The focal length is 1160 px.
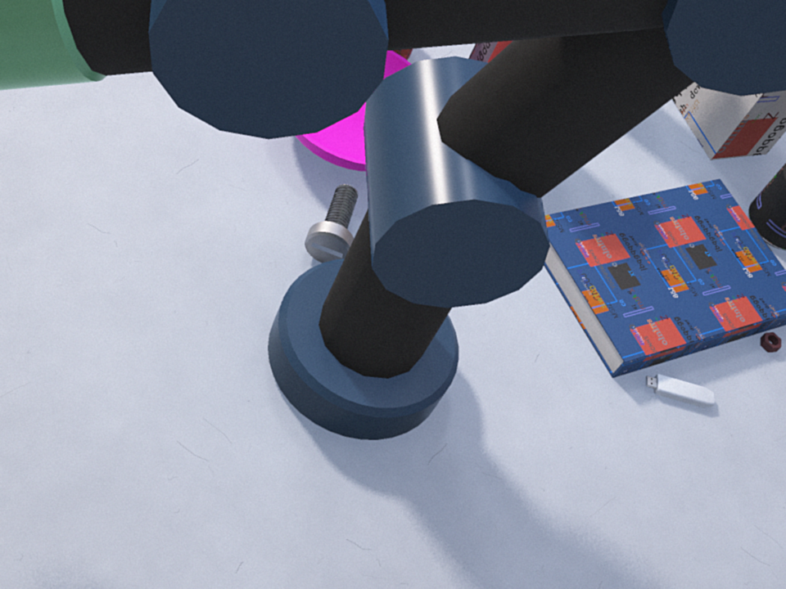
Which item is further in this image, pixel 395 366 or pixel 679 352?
pixel 679 352

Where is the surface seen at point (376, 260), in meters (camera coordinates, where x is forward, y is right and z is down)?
(0.551, -0.008, -0.016)

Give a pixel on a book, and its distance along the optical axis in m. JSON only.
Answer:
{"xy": [665, 275], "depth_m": 0.809}

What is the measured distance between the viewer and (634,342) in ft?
2.506

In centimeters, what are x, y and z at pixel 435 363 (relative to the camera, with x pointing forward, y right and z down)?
(68.3, 2.5, 4.1)

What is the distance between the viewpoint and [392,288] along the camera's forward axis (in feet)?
1.870

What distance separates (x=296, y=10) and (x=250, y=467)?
32.0 centimetres

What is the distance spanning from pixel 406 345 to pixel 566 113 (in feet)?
0.613

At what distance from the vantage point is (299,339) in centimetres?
66.3

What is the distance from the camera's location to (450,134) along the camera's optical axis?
1.759 feet

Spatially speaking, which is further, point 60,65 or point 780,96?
point 780,96

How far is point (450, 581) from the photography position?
0.645m

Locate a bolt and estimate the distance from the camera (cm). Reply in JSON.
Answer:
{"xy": [333, 230], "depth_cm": 72.4}

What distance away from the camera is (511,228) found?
0.537 m

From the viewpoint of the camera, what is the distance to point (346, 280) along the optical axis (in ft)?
2.064

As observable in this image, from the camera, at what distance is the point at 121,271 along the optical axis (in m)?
0.695

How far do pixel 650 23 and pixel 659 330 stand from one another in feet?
1.168

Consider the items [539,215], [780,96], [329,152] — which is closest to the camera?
[539,215]

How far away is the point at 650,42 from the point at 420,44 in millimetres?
98
